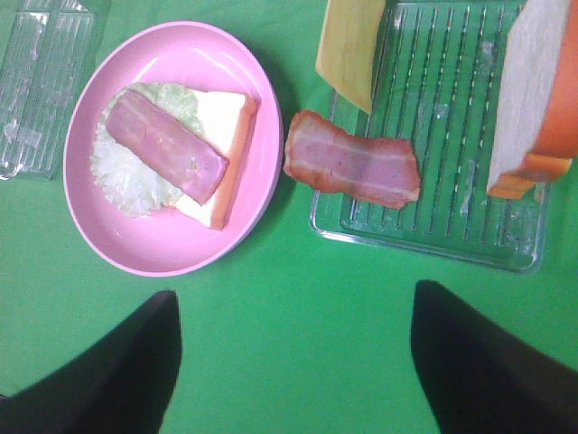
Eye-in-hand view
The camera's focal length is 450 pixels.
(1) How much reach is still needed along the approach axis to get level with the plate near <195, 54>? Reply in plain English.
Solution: Counting only the direction the gripper points, the plate near <195, 54> is ahead of the jaw tips by 0.320 meters.
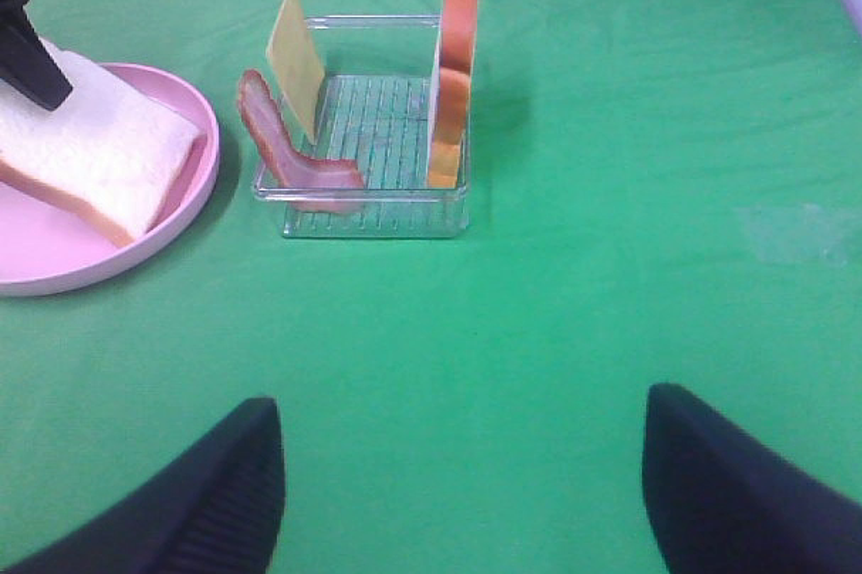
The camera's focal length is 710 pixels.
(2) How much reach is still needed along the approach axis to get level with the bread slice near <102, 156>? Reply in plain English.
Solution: Counting only the direction the gripper points, the bread slice near <102, 156> is ahead of the jaw tips by 0.361 meters.
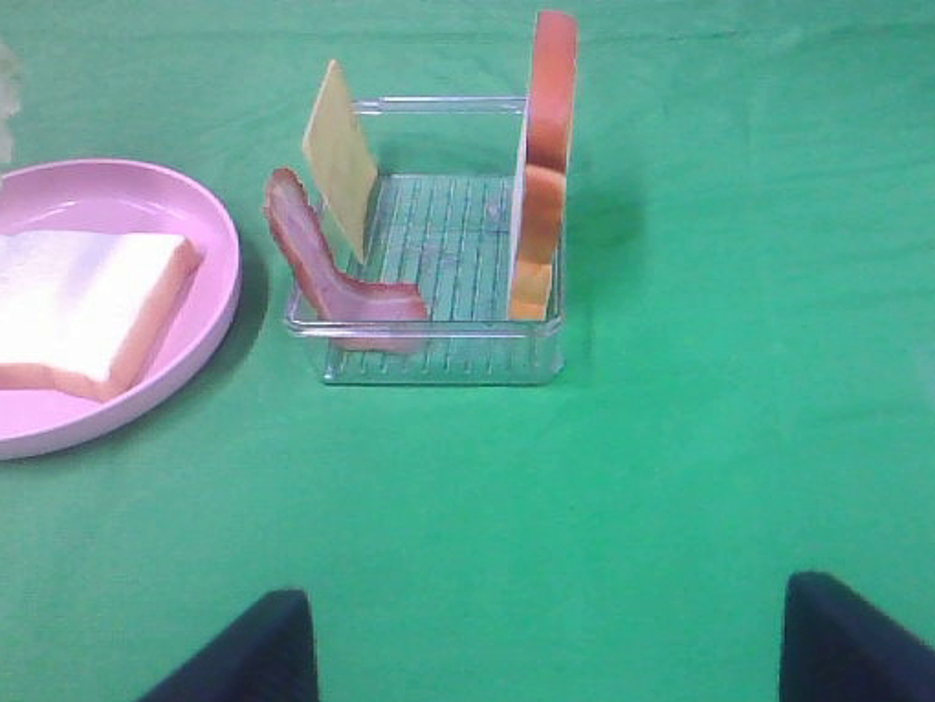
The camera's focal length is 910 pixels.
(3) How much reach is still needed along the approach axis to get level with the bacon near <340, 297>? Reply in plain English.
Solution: Counting only the direction the gripper points, the bacon near <340, 297> is ahead of the jaw tips by 0.359 meters.
